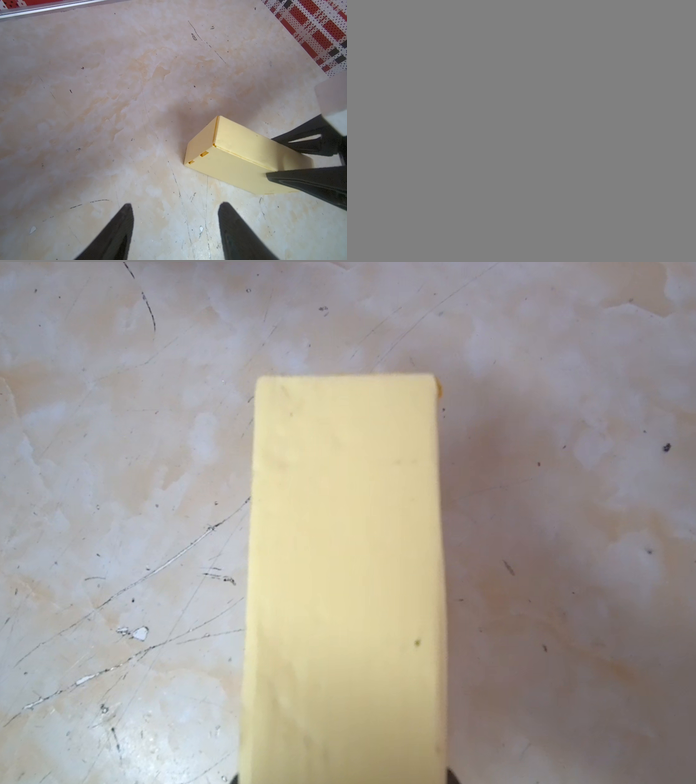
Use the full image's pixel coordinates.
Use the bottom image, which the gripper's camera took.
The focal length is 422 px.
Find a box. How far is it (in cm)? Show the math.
Pixel: (346, 585)
Opposite edges: (244, 659), (446, 659)
Size in pixels = 446 - 244 = 202 px
Actual size ≈ 4.0 cm
Depth = focal length * actual size / size in pixels = 422 * 4.0 / 202 = 8.4 cm
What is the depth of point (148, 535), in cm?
20.4
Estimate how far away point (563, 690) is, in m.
0.174
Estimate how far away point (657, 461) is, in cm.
18.3
